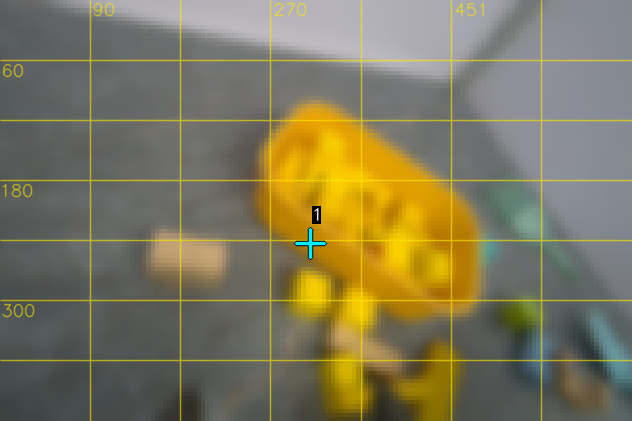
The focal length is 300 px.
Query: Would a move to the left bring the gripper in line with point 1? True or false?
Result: False.
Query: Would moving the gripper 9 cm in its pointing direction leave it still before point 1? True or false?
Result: True.
